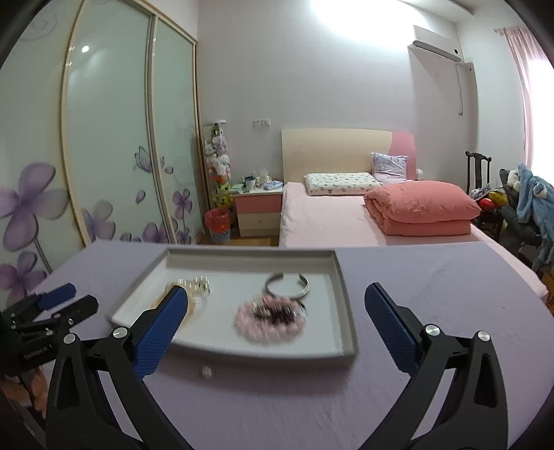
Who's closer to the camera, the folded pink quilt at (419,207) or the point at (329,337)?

point at (329,337)

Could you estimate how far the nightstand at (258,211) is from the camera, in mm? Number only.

2023

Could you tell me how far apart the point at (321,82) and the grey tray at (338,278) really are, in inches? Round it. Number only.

86

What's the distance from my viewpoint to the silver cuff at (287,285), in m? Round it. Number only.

0.33

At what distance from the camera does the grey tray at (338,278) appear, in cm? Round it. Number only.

31

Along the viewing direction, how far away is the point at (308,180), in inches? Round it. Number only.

75

